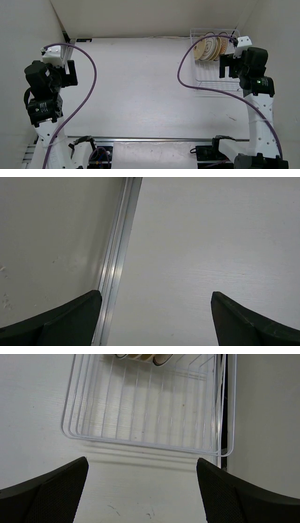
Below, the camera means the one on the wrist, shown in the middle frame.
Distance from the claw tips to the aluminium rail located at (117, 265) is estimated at forty-three centimetres.
